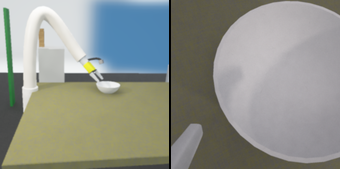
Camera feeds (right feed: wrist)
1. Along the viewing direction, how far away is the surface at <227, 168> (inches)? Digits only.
5.6
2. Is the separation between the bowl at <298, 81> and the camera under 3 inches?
No
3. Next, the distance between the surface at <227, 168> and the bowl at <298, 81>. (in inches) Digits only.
4.4
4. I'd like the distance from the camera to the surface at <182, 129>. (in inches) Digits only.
6.0
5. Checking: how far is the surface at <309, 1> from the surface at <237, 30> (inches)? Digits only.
5.3
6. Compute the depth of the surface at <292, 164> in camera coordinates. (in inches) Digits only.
5.6
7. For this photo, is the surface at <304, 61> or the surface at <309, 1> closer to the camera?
surface at <304, 61>
